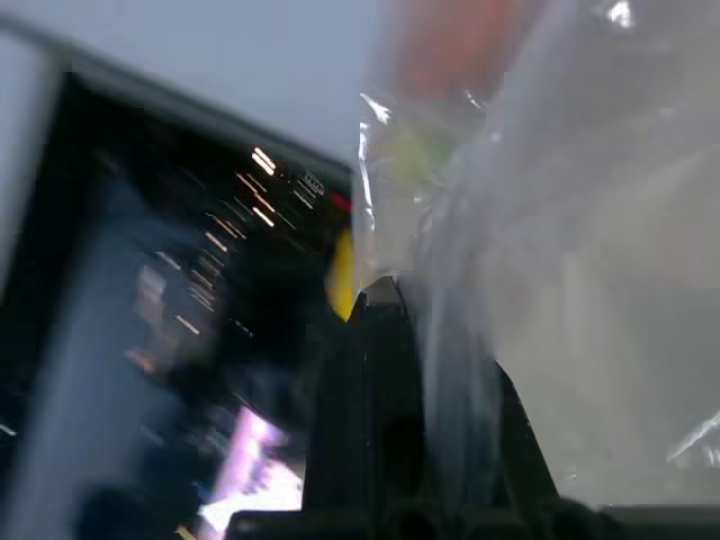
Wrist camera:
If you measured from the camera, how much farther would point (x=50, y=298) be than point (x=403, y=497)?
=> About 77.0 centimetres
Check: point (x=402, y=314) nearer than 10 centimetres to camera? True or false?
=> True
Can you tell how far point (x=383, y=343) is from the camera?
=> About 7.6 centimetres
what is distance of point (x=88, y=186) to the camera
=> About 84.4 centimetres
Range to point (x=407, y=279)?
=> About 7.4 centimetres
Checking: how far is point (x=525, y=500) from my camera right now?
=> About 6.8 centimetres
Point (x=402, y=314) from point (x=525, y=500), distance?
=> About 3.4 centimetres
